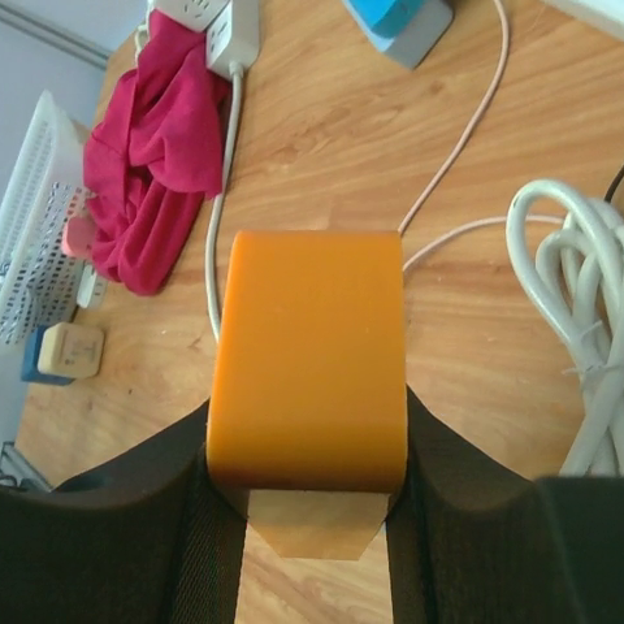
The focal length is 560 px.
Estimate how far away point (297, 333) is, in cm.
9.0
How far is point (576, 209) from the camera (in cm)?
19.3
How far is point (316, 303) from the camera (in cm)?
9.2
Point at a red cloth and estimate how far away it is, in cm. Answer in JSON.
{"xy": [154, 148], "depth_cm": 50.2}
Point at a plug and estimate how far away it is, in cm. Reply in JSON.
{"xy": [234, 29], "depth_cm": 51.4}
